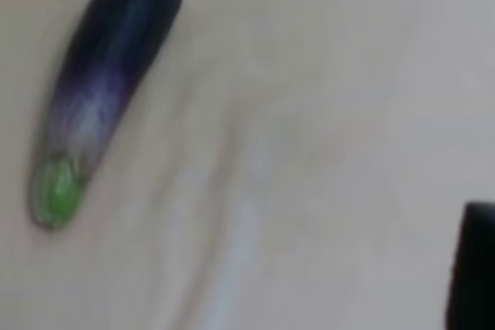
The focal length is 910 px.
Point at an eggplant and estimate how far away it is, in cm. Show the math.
Position in the image: (120, 33)
Endpoints: (61, 72), (126, 105)
Size in pixels = √((126 − 61)² + (105 − 72)²) = 73 px
Real size ≈ 3.5 cm
Depth = focal length × real size ÷ size in pixels = 910 × 3.5 ÷ 73 = 43.6 cm
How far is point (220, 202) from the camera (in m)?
0.428
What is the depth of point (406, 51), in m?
0.474
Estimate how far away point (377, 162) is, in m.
0.436
